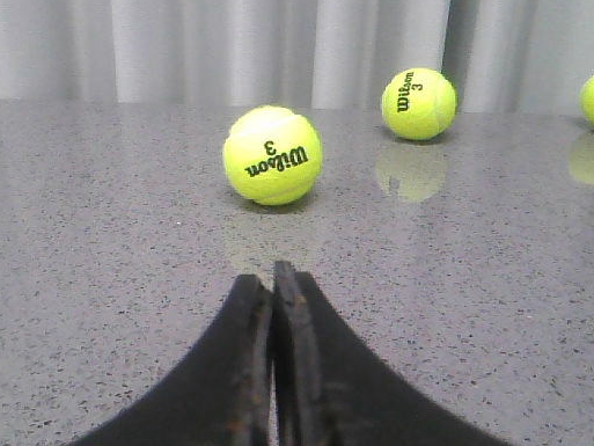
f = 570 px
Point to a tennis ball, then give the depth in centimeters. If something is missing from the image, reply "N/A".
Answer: x=272, y=155, 36.1 centimeters
